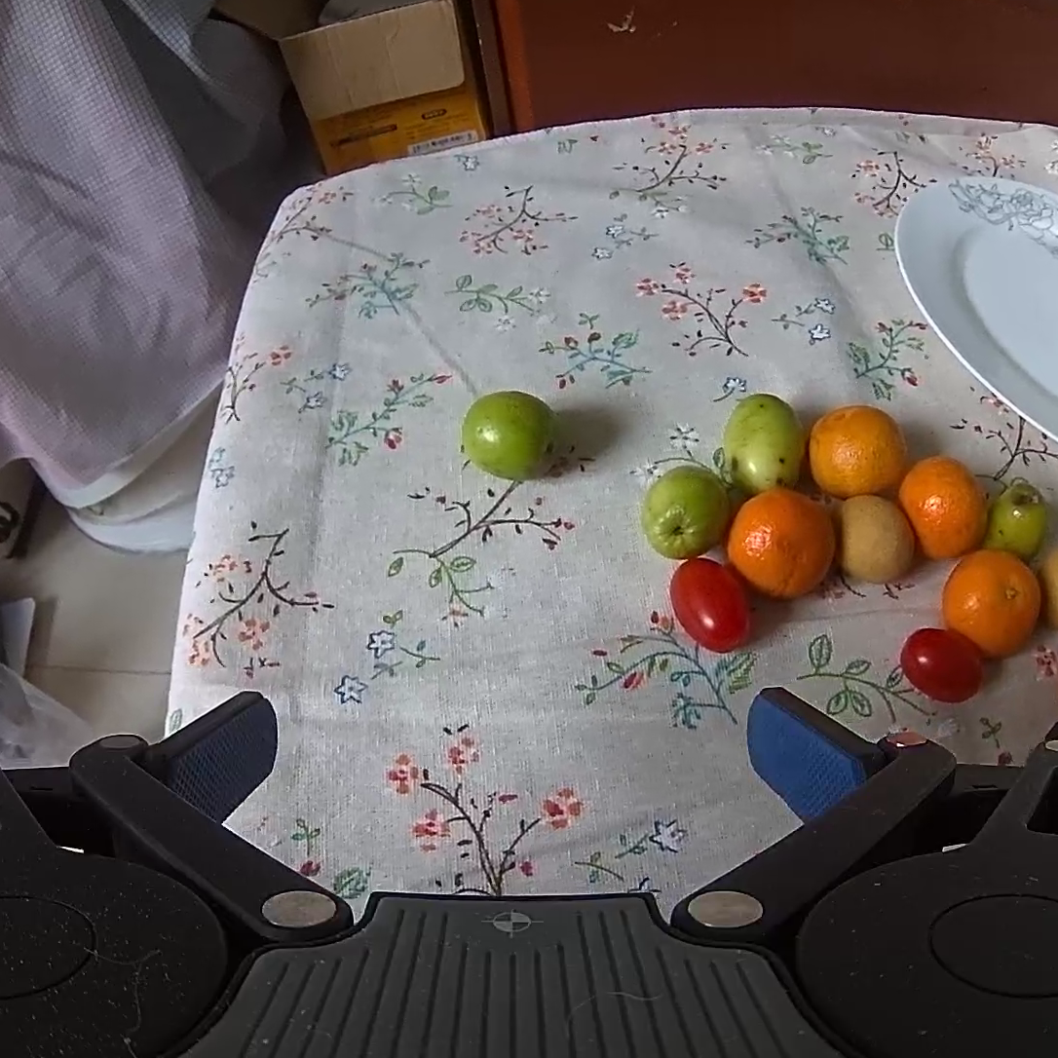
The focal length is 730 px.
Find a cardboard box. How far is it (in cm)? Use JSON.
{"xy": [385, 84], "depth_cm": 43.7}
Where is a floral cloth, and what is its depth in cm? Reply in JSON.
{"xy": [493, 699], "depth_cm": 20.4}
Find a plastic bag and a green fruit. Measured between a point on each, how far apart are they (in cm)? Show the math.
Plastic bag: at (1, 712), depth ~ 43.2 cm
Green fruit: at (510, 427), depth ~ 22.9 cm
Offset in the image plane ~ 41.9 cm
Depth offset = 43.2 - 22.9 = 20.3 cm
Straight-line distance = sqrt(offset in the image plane**2 + depth offset**2) = sqrt(41.9**2 + 20.3**2) = 46.6 cm
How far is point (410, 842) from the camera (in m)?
0.184
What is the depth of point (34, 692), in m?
0.452
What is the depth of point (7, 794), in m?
0.069
